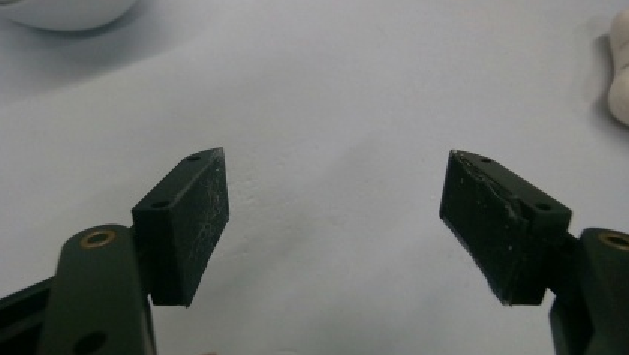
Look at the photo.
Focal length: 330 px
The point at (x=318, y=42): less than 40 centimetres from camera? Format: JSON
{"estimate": true}

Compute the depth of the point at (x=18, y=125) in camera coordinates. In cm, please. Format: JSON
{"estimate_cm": 15.5}

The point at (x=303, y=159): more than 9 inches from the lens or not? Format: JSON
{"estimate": false}

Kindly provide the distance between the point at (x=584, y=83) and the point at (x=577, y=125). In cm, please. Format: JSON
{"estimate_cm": 3.6}

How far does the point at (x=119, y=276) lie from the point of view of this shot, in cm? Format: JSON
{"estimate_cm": 6.0}

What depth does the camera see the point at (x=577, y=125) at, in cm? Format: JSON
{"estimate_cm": 19.1}

